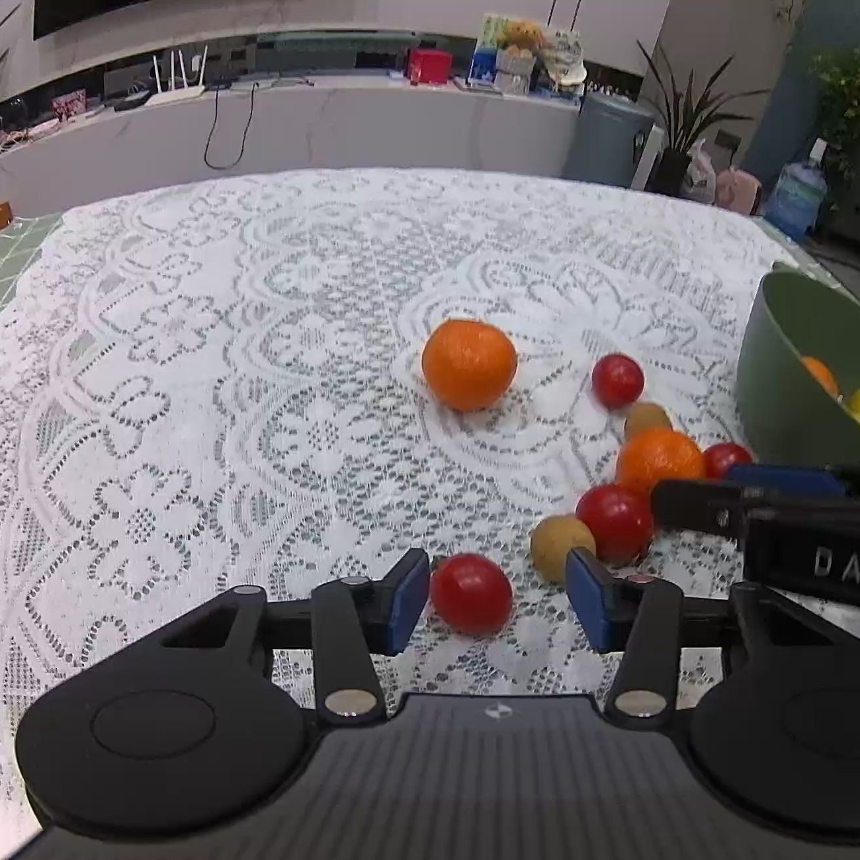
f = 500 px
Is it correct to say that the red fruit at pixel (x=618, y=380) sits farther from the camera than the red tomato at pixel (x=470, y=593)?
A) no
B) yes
B) yes
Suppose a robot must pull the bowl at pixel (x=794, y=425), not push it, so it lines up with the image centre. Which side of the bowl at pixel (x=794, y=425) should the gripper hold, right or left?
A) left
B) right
A) left
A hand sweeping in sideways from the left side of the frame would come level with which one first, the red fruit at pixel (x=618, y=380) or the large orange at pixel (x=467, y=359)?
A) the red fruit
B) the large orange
B) the large orange
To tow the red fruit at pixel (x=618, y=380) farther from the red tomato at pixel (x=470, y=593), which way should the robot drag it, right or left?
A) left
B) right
B) right
